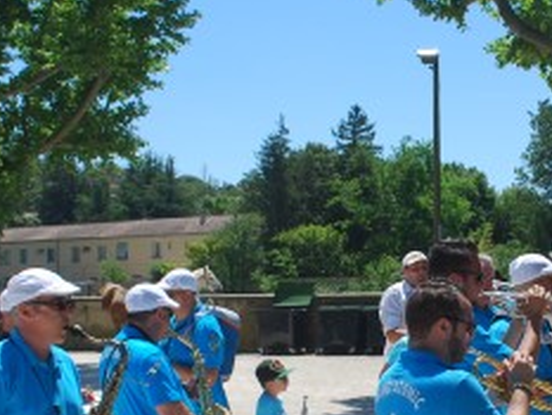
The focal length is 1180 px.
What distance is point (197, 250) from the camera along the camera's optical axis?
72669mm

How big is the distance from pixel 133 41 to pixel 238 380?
8395 mm

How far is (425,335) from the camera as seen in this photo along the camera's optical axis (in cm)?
439

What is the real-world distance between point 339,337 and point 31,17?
10.4 meters

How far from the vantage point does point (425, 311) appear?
4.37 m

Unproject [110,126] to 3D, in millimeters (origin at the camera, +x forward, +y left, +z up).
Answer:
(28749, 3806, 1837)

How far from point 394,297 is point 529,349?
2.94 metres

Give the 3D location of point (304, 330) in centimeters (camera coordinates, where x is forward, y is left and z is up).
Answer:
(3042, -73, -316)

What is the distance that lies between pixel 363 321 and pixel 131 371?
23668mm

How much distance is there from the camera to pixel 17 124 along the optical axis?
2826 centimetres

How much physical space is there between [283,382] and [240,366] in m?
18.9

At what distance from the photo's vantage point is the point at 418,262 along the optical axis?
27.1ft

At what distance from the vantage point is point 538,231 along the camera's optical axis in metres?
53.5

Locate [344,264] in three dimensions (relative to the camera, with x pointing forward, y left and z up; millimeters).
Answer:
(65606, -3800, -3140)

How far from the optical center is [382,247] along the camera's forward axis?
68586mm

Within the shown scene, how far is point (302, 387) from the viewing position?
21444 millimetres

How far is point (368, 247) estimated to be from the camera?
69825 mm
